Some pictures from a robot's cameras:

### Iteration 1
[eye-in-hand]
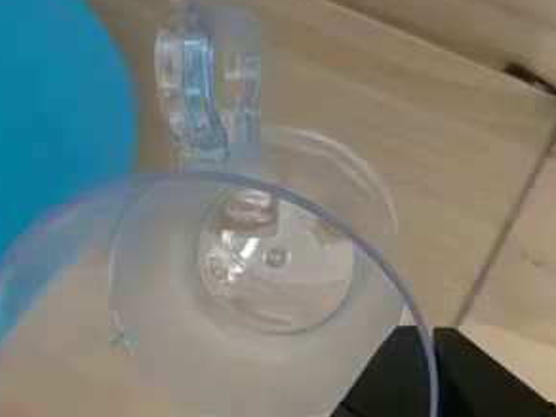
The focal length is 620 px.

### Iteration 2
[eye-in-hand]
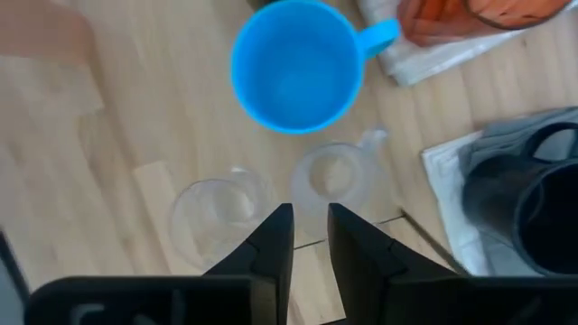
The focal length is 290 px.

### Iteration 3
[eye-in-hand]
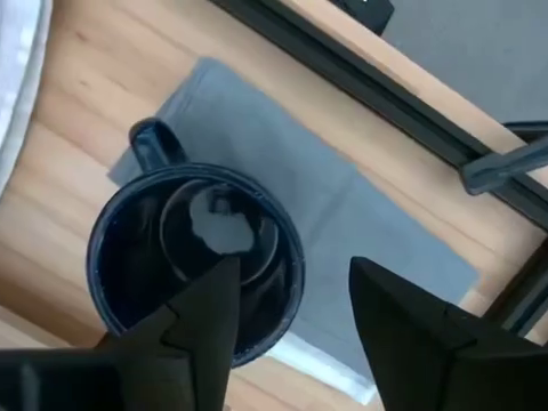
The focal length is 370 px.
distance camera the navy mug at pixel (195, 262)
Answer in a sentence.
The z-distance from the camera to the navy mug at pixel (195, 262) is 22.9cm.

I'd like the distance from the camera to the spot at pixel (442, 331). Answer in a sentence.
Relative to the camera, the spot at pixel (442, 331) sits at a depth of 6.5cm.

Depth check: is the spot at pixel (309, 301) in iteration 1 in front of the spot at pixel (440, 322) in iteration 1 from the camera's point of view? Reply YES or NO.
YES

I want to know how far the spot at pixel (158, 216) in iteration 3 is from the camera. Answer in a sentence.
The spot at pixel (158, 216) in iteration 3 lies at roughly 20.4cm from the camera.

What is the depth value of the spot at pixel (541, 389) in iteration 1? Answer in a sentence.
The spot at pixel (541, 389) in iteration 1 sits 25.9cm from the camera.

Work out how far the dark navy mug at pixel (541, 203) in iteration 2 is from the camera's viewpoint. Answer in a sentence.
The range from the camera to the dark navy mug at pixel (541, 203) in iteration 2 is 31.0cm.

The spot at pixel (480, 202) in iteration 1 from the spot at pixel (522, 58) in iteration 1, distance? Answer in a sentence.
The real-world distance between the spot at pixel (480, 202) in iteration 1 and the spot at pixel (522, 58) in iteration 1 is approximately 6.2cm.

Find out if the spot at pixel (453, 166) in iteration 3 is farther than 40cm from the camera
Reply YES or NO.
NO

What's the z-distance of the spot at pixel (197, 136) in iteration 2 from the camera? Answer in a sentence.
Looking through the camera, the spot at pixel (197, 136) in iteration 2 is about 33.4cm away.

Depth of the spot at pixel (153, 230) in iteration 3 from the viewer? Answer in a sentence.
The depth at the spot at pixel (153, 230) in iteration 3 is 20.7cm.

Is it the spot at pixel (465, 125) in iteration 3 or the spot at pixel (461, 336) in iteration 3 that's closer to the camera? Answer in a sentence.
Of the spot at pixel (465, 125) in iteration 3 and the spot at pixel (461, 336) in iteration 3, nearest the camera position is the spot at pixel (461, 336) in iteration 3.

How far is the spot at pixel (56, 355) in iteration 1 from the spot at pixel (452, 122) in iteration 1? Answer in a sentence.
The distance from the spot at pixel (56, 355) in iteration 1 to the spot at pixel (452, 122) in iteration 1 is 15.8cm.

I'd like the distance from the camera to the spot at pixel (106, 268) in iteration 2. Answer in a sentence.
The picture puts the spot at pixel (106, 268) in iteration 2 at a depth of 37.1cm.

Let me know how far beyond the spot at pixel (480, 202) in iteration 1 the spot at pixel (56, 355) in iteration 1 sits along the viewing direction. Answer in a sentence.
The spot at pixel (56, 355) in iteration 1 sits deeper in the scene than the spot at pixel (480, 202) in iteration 1, by 4.2cm.

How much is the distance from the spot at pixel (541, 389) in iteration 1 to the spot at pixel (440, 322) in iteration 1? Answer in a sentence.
Between the spot at pixel (541, 389) in iteration 1 and the spot at pixel (440, 322) in iteration 1, the distance is 9.5cm.

